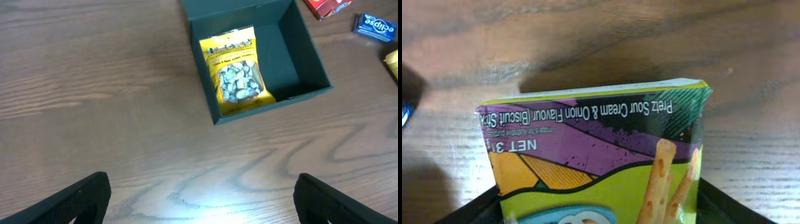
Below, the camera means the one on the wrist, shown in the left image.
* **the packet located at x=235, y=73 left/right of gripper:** Right.
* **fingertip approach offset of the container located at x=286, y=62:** 35 centimetres.
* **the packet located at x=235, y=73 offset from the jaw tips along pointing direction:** 30 centimetres.
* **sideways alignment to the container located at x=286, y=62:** Right 18 centimetres.
